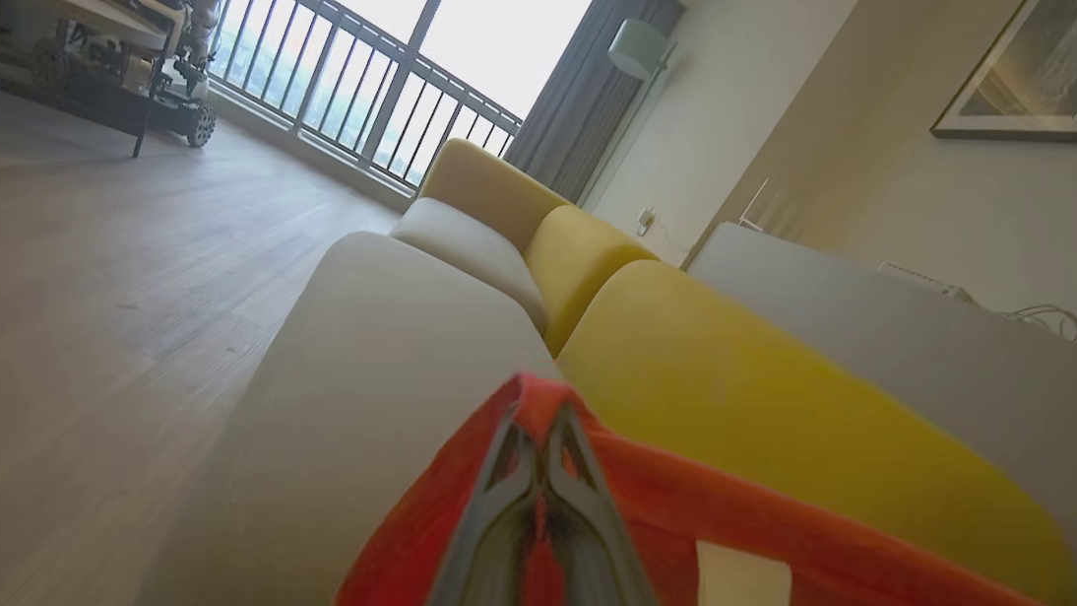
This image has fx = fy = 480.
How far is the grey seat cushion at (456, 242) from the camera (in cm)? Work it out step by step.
Real size ≈ 57.8 cm
Edges: (407, 210), (540, 296)
Apparent size = √((540 − 407)² + (296 − 210)²) = 158 px
Depth = focal length × real size / apparent size = 480 × 57.8 / 158 = 175.6 cm
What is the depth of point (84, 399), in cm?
75.6
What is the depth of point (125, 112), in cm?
177.0
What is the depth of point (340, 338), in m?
0.666
